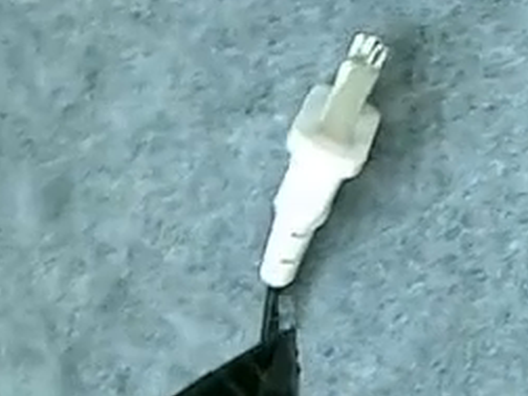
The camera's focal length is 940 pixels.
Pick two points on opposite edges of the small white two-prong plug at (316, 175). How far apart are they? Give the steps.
Physical size ≈ 5.4 cm
Edges: (271, 288), (372, 35)
Apparent size = √((372 − 271)² + (288 − 35)²) = 272 px
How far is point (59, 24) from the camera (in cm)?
17.7
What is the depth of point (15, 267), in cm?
19.8
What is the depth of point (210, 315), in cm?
20.4
